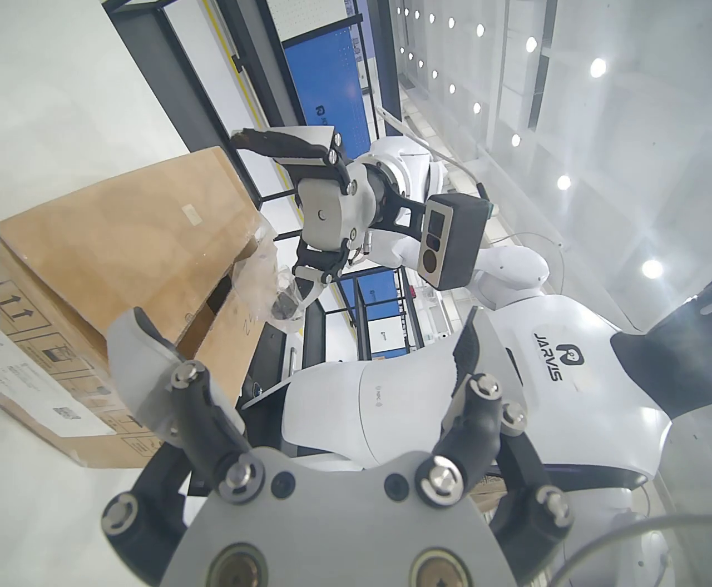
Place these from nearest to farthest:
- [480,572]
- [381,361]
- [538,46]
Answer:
[480,572], [381,361], [538,46]

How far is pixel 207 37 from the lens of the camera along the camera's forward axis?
188.0 cm

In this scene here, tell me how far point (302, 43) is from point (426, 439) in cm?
304.3

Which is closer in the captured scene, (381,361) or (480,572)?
(480,572)

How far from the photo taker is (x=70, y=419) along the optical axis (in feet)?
0.68

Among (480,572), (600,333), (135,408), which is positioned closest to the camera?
(480,572)

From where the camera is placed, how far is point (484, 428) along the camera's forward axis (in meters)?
0.07

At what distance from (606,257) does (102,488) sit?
5.17 meters

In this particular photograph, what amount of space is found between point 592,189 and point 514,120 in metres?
1.73

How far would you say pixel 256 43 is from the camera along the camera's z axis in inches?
25.72

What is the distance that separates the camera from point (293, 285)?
207 millimetres

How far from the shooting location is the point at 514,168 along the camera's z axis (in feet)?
14.88

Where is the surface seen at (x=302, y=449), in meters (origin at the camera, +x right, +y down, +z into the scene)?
(-0.081, 0.329, 0.572)

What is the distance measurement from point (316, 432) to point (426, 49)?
738.9 centimetres

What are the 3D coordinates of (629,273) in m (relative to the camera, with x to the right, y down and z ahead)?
(3.782, -0.322, 3.207)

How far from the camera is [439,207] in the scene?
0.599 feet

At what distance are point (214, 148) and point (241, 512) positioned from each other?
1.329 ft

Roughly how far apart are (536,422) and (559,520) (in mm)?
368

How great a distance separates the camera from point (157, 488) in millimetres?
66

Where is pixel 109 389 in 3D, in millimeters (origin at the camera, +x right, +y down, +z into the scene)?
(-162, 64, 178)

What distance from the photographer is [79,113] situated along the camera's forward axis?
32.0 centimetres

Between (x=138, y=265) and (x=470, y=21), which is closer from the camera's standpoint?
(x=138, y=265)

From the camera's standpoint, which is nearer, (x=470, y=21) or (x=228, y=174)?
(x=228, y=174)
